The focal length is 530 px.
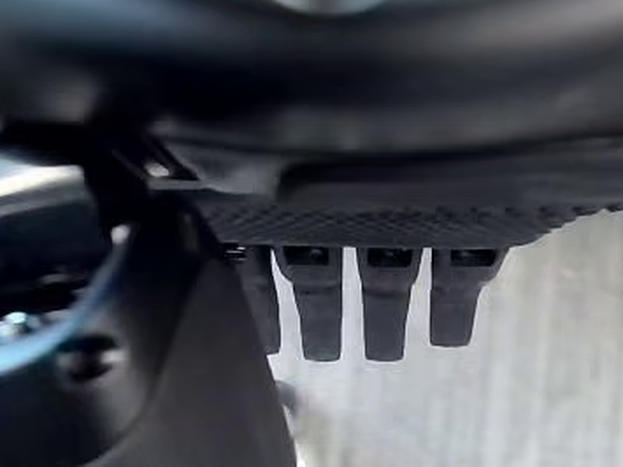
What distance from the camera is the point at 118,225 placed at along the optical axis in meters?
0.066

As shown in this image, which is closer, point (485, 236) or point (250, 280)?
point (485, 236)

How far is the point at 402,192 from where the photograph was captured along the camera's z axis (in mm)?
72

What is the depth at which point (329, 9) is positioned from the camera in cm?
4.9

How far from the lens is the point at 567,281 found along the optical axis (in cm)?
62.0

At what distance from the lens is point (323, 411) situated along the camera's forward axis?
0.594m

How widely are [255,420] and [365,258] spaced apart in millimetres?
56

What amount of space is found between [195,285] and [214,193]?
0.017m

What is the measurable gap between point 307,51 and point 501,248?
2.42 inches

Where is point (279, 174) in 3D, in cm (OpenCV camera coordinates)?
(-0.4, -0.7, 7.0)

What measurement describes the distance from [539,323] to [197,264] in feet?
2.030

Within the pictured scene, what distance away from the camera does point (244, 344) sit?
0.081 m

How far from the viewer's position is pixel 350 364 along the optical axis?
60.5 cm

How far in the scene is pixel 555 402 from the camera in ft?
1.932

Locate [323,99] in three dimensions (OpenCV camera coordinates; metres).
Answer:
(0.001, -0.013, 0.056)

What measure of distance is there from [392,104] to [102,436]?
4.6 centimetres

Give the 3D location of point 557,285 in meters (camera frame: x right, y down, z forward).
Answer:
(0.300, 0.062, 0.620)

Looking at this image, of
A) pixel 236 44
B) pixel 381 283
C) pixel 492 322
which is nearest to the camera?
pixel 236 44

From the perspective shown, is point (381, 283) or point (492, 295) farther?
point (492, 295)

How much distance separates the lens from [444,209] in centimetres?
8.0

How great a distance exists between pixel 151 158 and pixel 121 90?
0.50 inches

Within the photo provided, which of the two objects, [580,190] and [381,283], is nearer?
[580,190]

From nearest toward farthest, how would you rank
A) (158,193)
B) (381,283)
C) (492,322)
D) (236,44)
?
(236,44)
(158,193)
(381,283)
(492,322)
